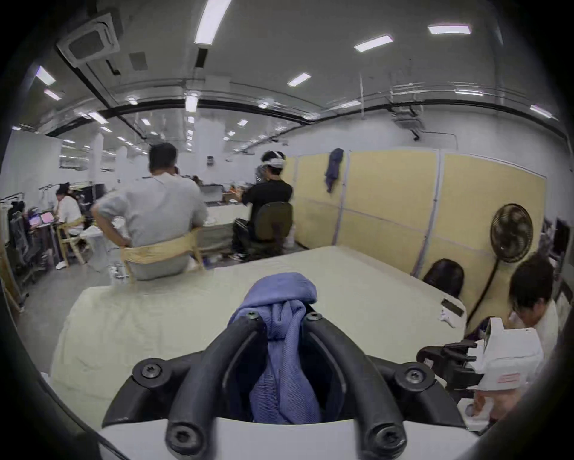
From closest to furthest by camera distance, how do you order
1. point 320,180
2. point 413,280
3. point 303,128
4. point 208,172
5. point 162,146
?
point 162,146 → point 413,280 → point 320,180 → point 208,172 → point 303,128

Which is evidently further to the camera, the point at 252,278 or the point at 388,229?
the point at 388,229

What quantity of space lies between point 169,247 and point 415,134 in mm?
7986

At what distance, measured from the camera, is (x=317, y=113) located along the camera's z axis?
22.642ft

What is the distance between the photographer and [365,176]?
152.0 centimetres

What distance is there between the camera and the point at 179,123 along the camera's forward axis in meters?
5.398

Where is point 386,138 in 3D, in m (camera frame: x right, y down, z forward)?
(3.969, -3.686, 5.434)

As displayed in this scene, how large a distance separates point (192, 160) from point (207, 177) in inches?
38.10

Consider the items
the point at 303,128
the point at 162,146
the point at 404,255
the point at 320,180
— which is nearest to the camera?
the point at 162,146

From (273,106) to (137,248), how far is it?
24.501 ft

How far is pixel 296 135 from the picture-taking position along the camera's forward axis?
28.482 feet

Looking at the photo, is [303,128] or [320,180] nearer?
[320,180]

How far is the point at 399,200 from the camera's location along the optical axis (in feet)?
4.086

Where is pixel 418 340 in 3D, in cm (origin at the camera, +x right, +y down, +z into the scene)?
(52.7, 44.2, 45.1)

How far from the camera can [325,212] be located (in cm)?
206.4

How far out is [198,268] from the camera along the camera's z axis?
3.512 ft

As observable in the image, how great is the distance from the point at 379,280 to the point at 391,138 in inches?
270.69

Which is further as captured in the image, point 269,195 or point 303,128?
point 303,128

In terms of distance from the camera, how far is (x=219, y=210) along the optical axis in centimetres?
254.4

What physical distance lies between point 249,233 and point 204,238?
1.986ft

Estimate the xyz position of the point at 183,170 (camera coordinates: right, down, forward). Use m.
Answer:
(-3.833, -2.227, 5.261)

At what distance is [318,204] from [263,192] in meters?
0.923

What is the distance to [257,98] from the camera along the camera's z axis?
546.0 cm
